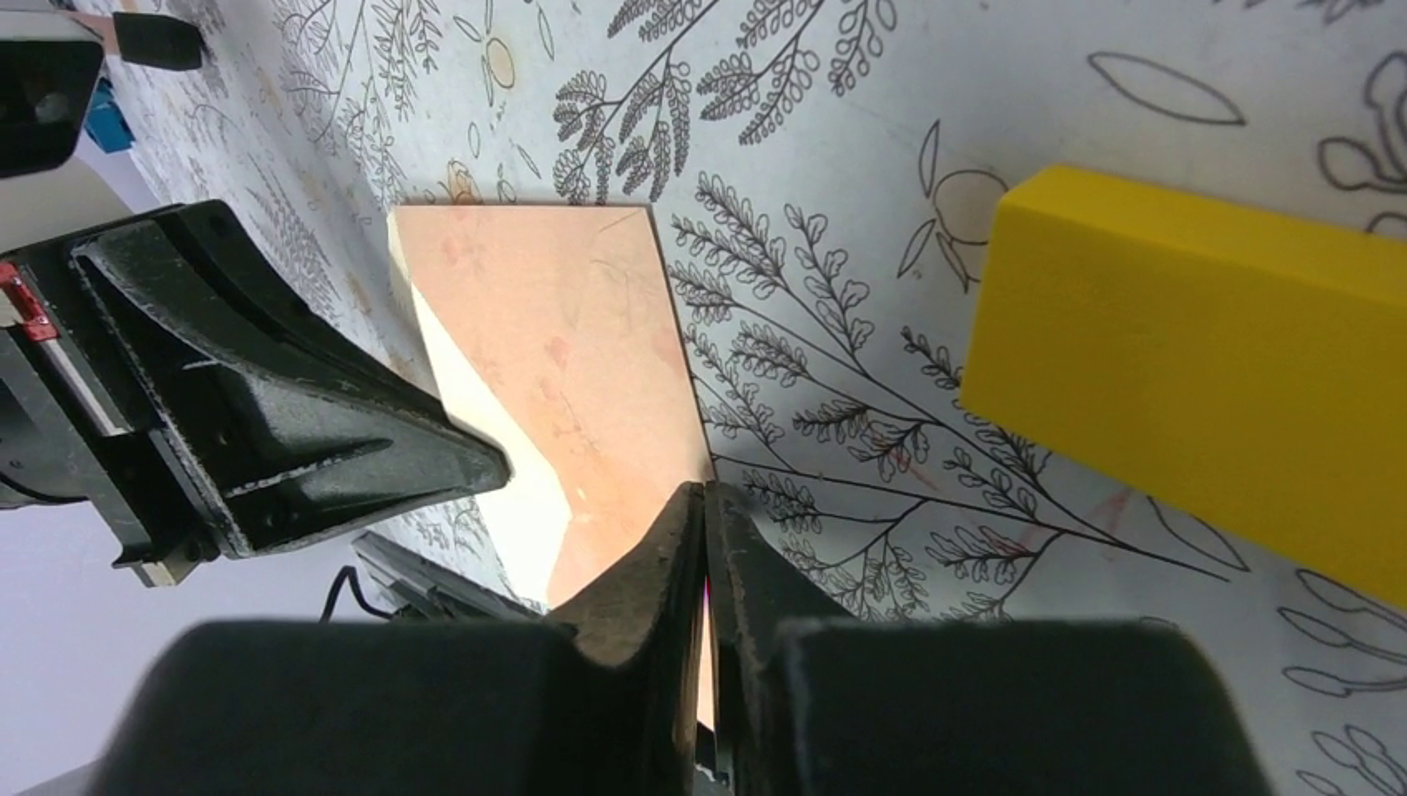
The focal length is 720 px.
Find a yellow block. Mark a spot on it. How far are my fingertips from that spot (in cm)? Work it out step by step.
Where the fingertips would meet: pixel (706, 494), depth ~ 14.9 cm
Yellow block: pixel (1188, 352), depth ~ 6.0 cm
Forward = object depth - fingertip depth = 6.0 - 14.9 = -8.9 cm
Right of the fingertips ~ 4.1 cm
Down from the fingertips ~ -2.3 cm
Total distance = sqrt(forward**2 + right**2 + down**2) = sqrt((-8.9)**2 + 4.1**2 + (-2.3)**2) = 10.1 cm
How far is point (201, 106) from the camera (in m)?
0.34
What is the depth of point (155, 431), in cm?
20.0
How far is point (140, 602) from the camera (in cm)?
70.4
